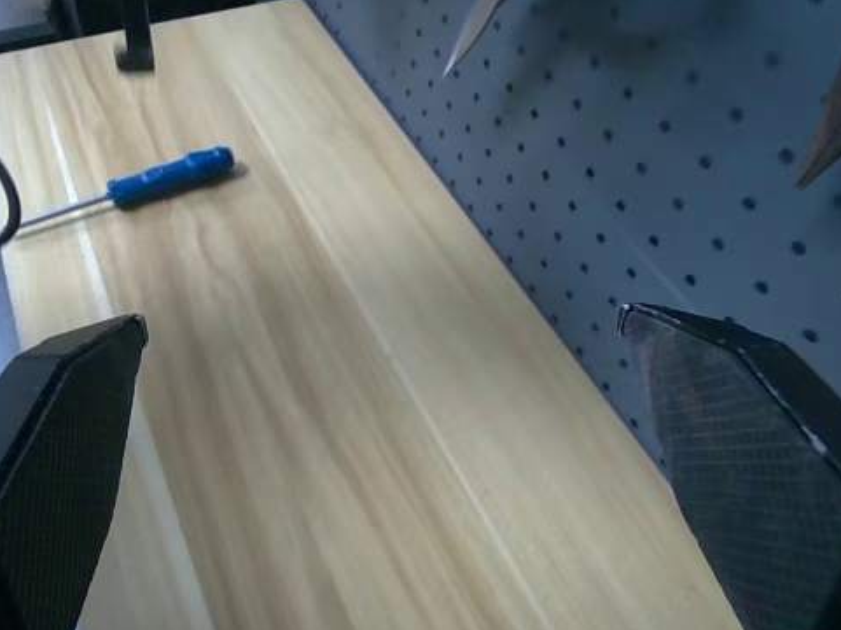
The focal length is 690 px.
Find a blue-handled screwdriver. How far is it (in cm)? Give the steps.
Position in the image: (200, 168)
Edge pixels: (23, 222), (234, 157)
Apparent size = sqrt((234 - 23)**2 + (222 - 157)**2) = 221 px
Physical size ~ 14.4 cm
Depth = focal length * physical size / apparent size = 690 * 14.4 / 221 = 45.0 cm
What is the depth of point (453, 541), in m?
0.33
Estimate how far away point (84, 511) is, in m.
0.08
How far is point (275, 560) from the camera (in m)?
0.32
